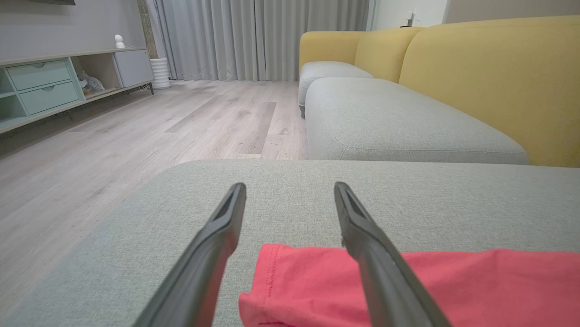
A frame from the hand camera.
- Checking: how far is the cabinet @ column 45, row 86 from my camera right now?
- About 53.4 in
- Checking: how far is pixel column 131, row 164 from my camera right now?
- About 44.6 in
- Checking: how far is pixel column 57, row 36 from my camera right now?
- About 66.4 in
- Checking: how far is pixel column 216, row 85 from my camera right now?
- About 120.0 in
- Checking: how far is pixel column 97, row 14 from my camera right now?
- About 79.6 in
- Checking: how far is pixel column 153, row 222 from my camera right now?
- About 10.8 in
